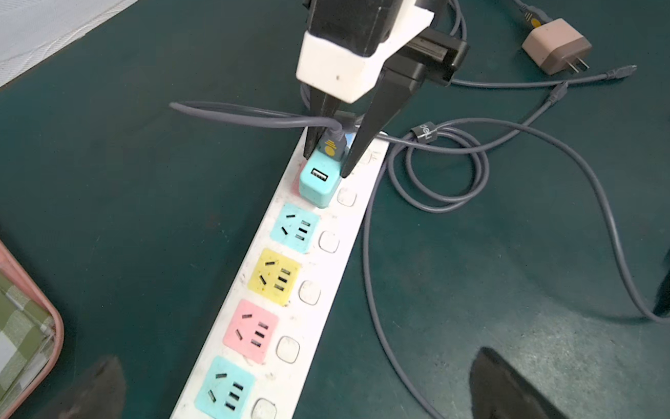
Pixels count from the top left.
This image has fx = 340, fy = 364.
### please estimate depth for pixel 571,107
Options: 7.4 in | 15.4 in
15.4 in

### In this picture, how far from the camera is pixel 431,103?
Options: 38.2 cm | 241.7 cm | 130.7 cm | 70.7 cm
38.2 cm

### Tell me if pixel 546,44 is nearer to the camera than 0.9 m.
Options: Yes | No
Yes

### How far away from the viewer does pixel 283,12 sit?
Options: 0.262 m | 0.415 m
0.415 m

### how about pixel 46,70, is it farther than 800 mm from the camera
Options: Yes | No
No

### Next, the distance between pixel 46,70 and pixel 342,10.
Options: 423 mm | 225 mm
423 mm

